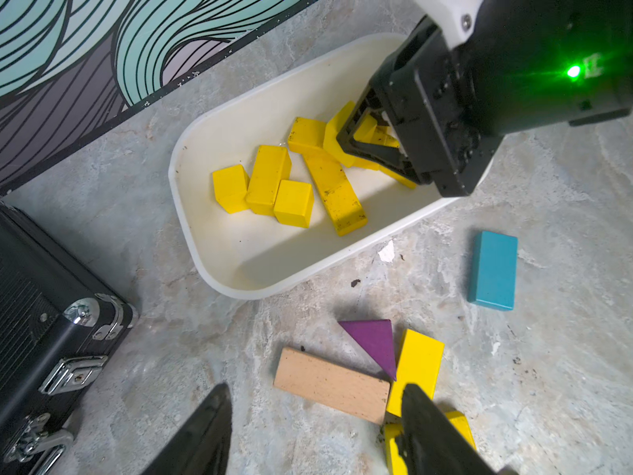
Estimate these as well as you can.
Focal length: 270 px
[INFO] d(the case near <2, 288>, the tray near <261, 255>): 205 mm.
[INFO] d(the tan bar near <330, 384>, the table near <598, 288>): 237 mm.
[INFO] d(the spot at <10, 183>, the spot at <359, 116>): 453 mm.
[INFO] d(the spot at <447, 96>, the spot at <123, 276>): 313 mm.
[INFO] d(the spot at <146, 254>, the spot at <26, 449>): 159 mm.
